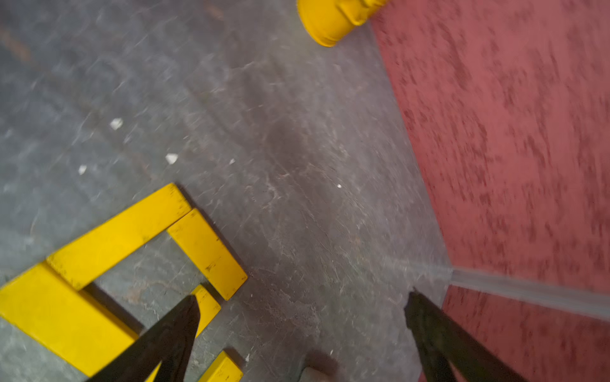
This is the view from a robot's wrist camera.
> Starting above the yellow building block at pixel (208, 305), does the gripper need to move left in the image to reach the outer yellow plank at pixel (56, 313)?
yes
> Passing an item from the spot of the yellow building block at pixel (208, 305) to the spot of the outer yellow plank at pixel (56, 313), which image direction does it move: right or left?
left
